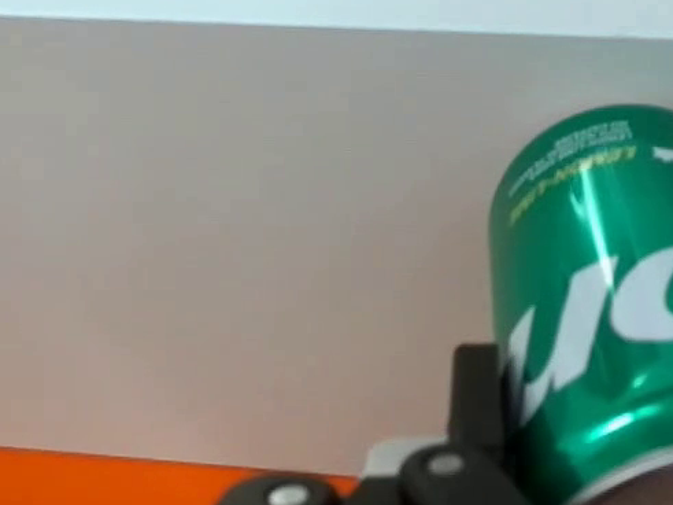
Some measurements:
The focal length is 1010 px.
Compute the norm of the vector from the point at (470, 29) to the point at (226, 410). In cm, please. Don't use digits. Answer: nineteen centimetres
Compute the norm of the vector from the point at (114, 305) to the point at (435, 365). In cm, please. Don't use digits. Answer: ten centimetres
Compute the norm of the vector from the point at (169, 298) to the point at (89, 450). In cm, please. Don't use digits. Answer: twelve centimetres
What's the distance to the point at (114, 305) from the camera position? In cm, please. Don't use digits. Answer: thirty-one centimetres
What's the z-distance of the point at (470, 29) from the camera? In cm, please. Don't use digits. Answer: twenty-one centimetres
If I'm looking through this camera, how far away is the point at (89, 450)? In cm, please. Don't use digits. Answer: forty centimetres
